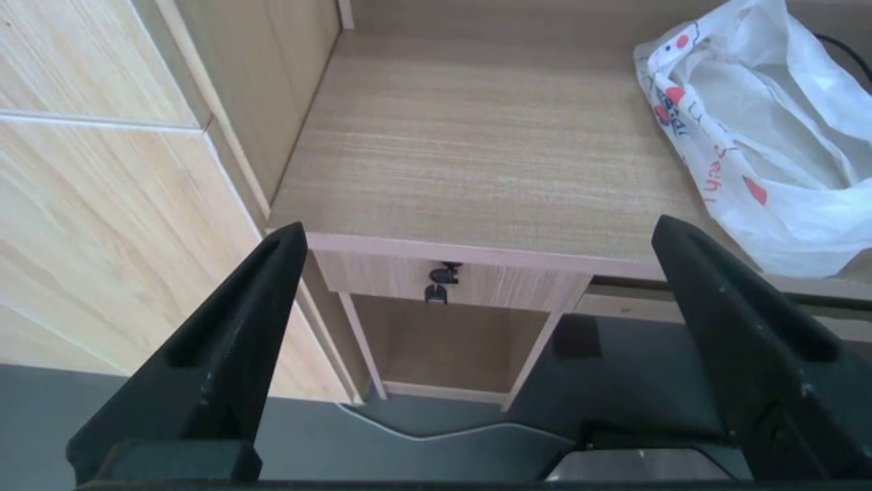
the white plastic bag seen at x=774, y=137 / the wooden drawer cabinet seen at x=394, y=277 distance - 18 inches
